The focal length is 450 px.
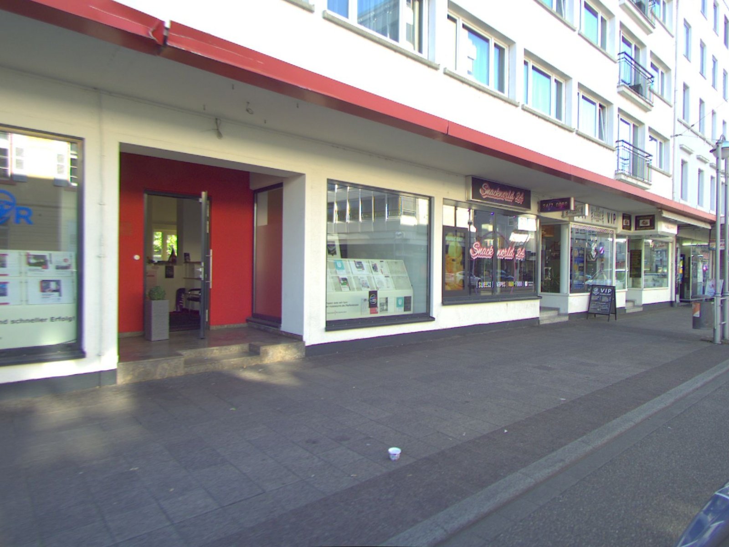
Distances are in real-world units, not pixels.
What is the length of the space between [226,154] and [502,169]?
18.9 feet

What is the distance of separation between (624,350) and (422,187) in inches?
187

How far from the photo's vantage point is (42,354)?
4863 mm

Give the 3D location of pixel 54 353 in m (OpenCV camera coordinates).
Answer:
(-3.36, 0.83, 4.94)

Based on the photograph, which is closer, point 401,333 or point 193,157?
point 193,157

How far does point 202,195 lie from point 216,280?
1460mm

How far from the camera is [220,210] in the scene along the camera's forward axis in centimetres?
818

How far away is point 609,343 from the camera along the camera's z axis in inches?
356

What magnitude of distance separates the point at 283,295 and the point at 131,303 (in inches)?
94.7

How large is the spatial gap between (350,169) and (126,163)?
3.55m

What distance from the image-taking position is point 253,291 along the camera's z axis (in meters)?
8.61

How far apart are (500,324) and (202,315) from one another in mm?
6691

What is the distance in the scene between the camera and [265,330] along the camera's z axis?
8005mm

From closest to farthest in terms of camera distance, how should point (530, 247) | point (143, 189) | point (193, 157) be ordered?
point (193, 157), point (143, 189), point (530, 247)

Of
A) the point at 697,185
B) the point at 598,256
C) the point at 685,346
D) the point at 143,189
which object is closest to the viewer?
the point at 143,189

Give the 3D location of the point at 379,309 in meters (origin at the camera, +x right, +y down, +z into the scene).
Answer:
(0.28, 0.66, 8.71)

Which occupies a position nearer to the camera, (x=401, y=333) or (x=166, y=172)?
(x=166, y=172)

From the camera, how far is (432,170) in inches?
352

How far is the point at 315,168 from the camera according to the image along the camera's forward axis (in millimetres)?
7182

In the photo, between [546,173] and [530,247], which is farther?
[530,247]

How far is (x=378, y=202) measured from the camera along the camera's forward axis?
34.0ft

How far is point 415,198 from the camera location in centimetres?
951

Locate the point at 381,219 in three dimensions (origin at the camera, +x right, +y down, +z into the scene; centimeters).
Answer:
(39, -120, 1029)
